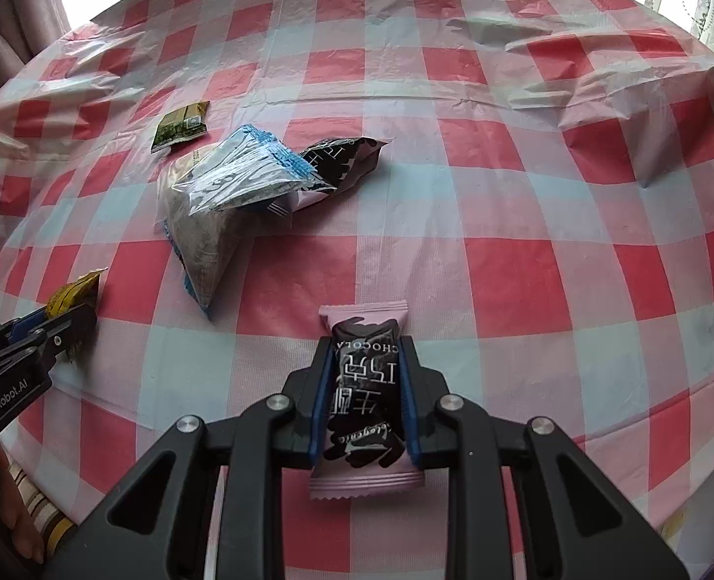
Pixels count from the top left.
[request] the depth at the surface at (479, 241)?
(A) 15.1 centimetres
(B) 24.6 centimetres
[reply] A
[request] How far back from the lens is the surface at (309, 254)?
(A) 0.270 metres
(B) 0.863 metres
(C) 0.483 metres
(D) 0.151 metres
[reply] D
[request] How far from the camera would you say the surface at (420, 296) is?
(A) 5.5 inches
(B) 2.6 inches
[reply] A
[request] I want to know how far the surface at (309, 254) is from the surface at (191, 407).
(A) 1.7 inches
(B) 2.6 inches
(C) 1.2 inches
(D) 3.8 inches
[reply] D
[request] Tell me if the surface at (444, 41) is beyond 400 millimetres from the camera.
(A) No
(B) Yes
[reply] A
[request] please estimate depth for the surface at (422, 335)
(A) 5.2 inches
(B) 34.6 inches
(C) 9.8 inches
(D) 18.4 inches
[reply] A
